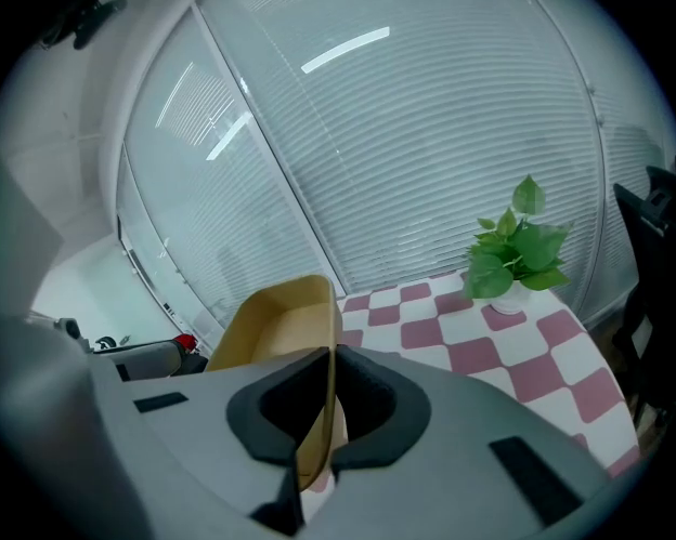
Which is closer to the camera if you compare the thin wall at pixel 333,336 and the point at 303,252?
the thin wall at pixel 333,336

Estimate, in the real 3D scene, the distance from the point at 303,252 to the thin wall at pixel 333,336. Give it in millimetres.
roughly 468 mm

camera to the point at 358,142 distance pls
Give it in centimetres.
roughly 34.7 cm

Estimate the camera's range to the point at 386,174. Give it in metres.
roughly 0.371 m

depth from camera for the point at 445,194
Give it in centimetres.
roughly 34.9 cm

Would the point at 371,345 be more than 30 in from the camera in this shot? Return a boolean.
false

